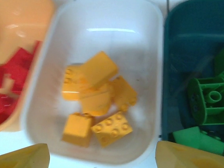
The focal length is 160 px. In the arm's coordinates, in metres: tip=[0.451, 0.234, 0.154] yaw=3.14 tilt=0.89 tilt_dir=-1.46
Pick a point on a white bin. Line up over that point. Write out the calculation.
White bin: pixel (102, 19)
Going straight down, the gripper lands at: (114, 157)
Gap right in the image ≈ -0.008 m
Gap up in the image ≈ 0.226 m
Image right, in the arm's axes = (cos(yaw), sin(yaw)) = (cos(3.14), sin(3.14)) = (-1.000, 0.002)
Image up, in the arm's axes = (-sin(yaw), cos(yaw)) = (-0.002, -1.000)
Move = gap right × image right + gap up × image up = -0.008 × (-1.000, 0.002) + 0.226 × (-0.002, -1.000) = (0.008, -0.226) m
Target = tip + move = (0.451, 0.234) + (0.008, -0.226) = (0.459, 0.008) m
Distance to move = √(0.008² + (-0.226)²) = 0.226 m
Lined up to begin with (within 0.02 m)? 0.226 ≥ 0.02, so no
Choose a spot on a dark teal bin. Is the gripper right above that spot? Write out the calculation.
Dark teal bin: pixel (193, 28)
Going straight down, the gripper lands at: (114, 157)
Gap right in the image ≈ 0.139 m
Gap up in the image ≈ 0.190 m
Image right, in the arm's axes = (cos(yaw), sin(yaw)) = (cos(3.14), sin(3.14)) = (-1.000, 0.002)
Image up, in the arm's axes = (-sin(yaw), cos(yaw)) = (-0.002, -1.000)
Move = gap right × image right + gap up × image up = 0.139 × (-1.000, 0.002) + 0.190 × (-0.002, -1.000) = (-0.139, -0.190) m
Target = tip + move = (0.451, 0.234) + (-0.139, -0.190) = (0.312, 0.044) m
Distance to move = √((-0.139)² + (-0.190)²) = 0.235 m
Lined up (within 0.02 m)? 0.235 ≥ 0.02, so no
